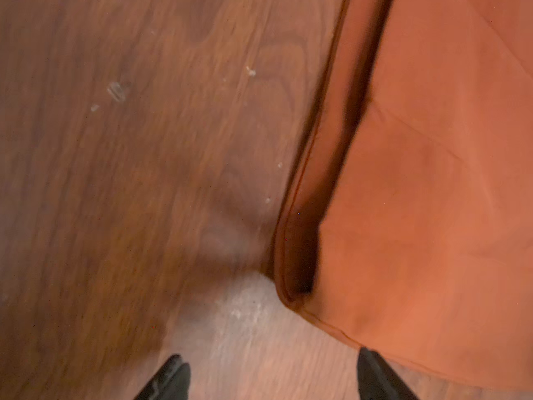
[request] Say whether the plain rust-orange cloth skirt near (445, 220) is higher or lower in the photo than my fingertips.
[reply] The plain rust-orange cloth skirt near (445, 220) is higher in the photo.
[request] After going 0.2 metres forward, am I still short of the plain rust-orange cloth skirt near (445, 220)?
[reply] no
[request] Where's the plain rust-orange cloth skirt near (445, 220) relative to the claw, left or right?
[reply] The answer is right.
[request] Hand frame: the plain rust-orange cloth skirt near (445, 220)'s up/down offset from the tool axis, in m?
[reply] It's 0.010 metres up.
